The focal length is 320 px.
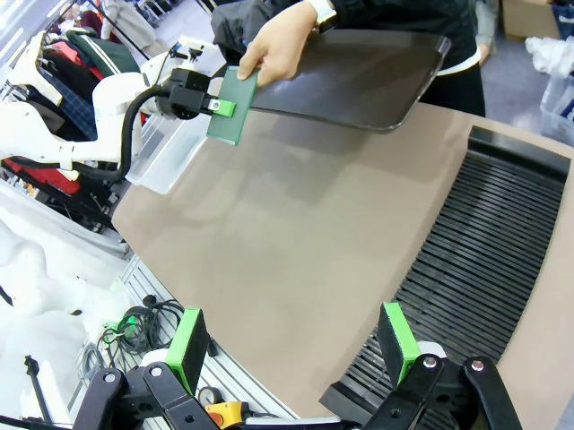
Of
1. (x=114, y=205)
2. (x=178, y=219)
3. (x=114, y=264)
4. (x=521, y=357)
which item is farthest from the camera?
(x=114, y=205)

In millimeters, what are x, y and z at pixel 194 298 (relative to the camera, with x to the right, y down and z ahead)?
(-194, 161, 644)

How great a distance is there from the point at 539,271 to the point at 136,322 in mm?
989

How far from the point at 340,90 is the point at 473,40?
1.155 feet

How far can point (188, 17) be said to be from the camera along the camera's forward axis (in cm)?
412.5

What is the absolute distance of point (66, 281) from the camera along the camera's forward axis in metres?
0.751

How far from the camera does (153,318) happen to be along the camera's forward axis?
2.800ft

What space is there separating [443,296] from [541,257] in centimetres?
15.6

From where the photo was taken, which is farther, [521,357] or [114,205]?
[114,205]

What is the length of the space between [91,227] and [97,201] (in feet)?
0.802

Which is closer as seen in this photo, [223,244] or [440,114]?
[440,114]

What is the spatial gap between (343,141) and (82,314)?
866 millimetres

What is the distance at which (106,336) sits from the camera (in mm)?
849

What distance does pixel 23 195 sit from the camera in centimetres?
157.1

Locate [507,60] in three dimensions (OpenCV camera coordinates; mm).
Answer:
(1376, -1010, 1522)

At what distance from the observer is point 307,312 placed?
51.4 cm

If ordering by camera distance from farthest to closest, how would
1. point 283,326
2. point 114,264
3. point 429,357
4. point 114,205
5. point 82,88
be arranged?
point 114,205 > point 114,264 > point 82,88 > point 283,326 > point 429,357

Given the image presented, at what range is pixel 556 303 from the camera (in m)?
0.319

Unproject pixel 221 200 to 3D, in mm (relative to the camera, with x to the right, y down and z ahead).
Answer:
(-150, -48, 731)

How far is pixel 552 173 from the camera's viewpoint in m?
0.369

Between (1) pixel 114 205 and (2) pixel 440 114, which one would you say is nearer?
(2) pixel 440 114

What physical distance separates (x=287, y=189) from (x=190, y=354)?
550 millimetres

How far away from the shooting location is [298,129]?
713 millimetres
